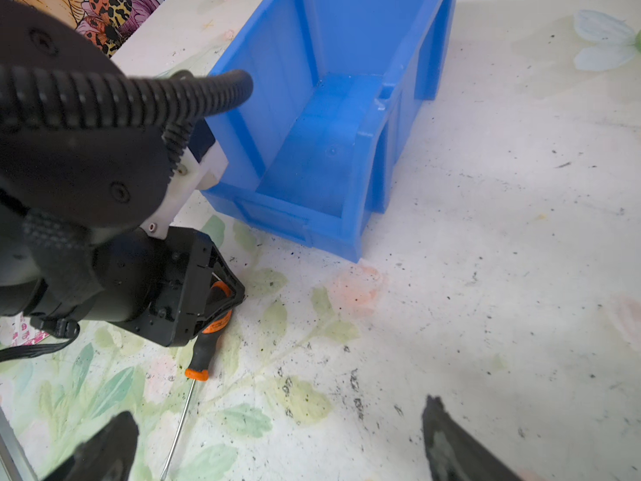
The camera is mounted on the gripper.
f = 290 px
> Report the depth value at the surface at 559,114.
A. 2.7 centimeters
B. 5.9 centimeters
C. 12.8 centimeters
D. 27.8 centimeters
D
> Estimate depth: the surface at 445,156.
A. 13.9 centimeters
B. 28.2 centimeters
B
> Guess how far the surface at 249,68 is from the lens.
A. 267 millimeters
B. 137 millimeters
A
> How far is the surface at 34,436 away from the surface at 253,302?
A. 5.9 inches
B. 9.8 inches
B
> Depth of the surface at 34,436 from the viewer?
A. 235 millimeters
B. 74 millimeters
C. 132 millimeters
A
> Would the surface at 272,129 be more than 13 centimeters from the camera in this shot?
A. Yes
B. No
A
